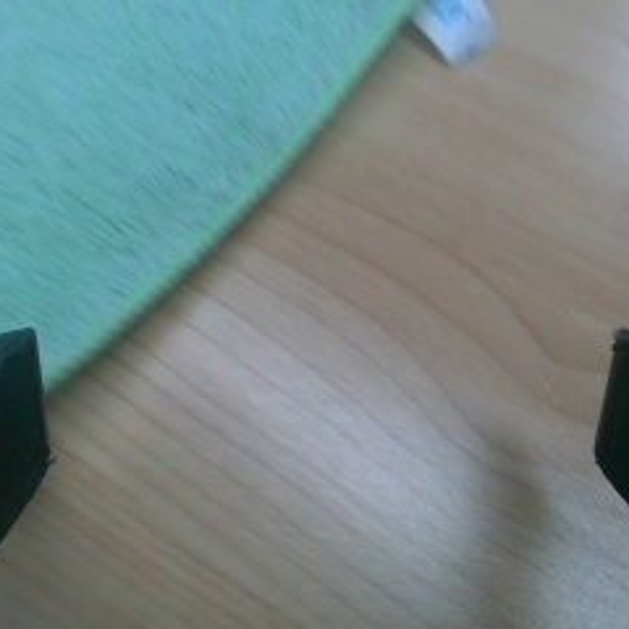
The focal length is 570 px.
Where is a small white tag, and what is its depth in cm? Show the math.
Location: (457, 27)
Edges: (420, 32), (494, 32)
Span in the image = 494 − 420 = 74 px
Physical span ≈ 2.2 cm
Depth = focal length × physical span ÷ span in the image = 570 × 2.2 ÷ 74 = 16.9 cm
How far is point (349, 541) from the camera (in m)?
0.11
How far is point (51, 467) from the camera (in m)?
0.11
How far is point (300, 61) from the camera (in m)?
0.17
